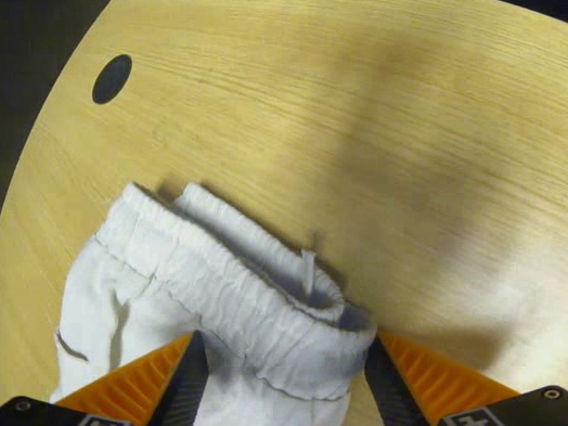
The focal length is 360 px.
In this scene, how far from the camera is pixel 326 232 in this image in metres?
0.150

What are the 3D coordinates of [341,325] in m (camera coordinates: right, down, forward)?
(0.023, 0.051, 0.130)

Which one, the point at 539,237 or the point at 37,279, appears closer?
the point at 539,237

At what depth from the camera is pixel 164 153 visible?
206 millimetres

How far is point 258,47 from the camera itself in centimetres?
19.2

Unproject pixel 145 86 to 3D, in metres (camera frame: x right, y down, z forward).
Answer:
(-0.106, -0.109, 0.234)

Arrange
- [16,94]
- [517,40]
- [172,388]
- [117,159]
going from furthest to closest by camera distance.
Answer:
[16,94] → [117,159] → [517,40] → [172,388]

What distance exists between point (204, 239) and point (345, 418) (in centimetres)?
11.5

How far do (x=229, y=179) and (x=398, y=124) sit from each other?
91mm

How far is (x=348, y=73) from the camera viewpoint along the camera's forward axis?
16.1 centimetres

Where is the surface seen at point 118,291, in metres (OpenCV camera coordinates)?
(-0.086, 0.048, 0.163)

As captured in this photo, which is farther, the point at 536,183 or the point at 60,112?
the point at 60,112

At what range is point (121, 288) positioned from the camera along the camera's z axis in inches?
6.41

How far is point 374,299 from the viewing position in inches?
5.34

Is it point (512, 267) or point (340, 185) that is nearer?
point (512, 267)

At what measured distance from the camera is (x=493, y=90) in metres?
0.127

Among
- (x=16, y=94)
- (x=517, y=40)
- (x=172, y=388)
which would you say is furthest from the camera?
(x=16, y=94)

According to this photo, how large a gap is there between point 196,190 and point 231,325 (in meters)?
0.080

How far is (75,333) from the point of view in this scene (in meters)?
0.165

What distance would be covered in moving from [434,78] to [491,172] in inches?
2.27

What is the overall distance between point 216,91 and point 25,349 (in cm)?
34.3

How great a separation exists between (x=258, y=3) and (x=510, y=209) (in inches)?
8.52

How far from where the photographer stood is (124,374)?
0.099m
